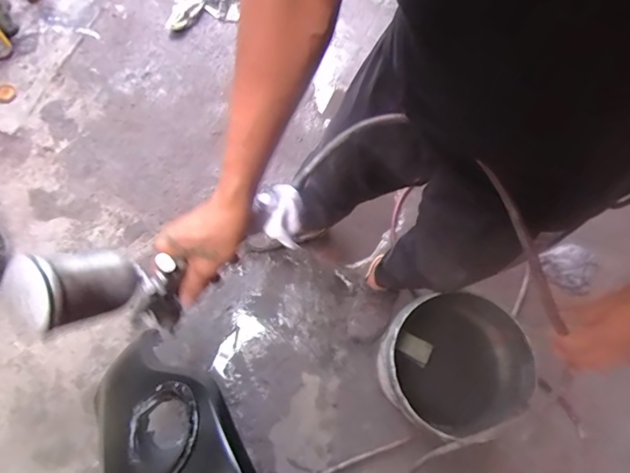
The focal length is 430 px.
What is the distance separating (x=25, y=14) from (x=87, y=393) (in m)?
1.29

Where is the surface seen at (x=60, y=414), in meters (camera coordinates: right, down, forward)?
(-0.683, 0.477, 1.145)

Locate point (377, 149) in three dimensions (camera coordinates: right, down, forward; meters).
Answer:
(0.094, -0.131, 0.649)

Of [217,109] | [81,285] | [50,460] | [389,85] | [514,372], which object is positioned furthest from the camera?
[217,109]

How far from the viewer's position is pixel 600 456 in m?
1.15

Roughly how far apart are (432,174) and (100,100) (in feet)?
3.98

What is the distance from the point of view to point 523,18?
584 mm

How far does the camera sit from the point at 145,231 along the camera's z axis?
1292 mm

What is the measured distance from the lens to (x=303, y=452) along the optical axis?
1.16 m

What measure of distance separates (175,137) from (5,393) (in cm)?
86.2

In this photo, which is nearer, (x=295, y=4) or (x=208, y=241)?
(x=295, y=4)

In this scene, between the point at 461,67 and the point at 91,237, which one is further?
the point at 91,237

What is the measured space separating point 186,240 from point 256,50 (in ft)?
0.63

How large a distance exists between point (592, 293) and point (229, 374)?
108.7 cm

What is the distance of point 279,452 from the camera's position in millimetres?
1155

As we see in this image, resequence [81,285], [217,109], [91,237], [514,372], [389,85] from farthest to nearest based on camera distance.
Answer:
[217,109]
[91,237]
[514,372]
[389,85]
[81,285]

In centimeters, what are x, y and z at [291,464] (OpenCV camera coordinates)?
(-6.4, 60.8, 115.0)

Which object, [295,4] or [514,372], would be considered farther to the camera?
[514,372]

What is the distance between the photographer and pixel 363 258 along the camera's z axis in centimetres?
133.3

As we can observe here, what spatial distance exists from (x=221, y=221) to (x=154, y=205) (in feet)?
3.15

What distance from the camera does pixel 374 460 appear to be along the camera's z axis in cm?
113.2

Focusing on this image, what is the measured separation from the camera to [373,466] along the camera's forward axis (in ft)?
3.69

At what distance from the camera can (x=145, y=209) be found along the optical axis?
1.30m
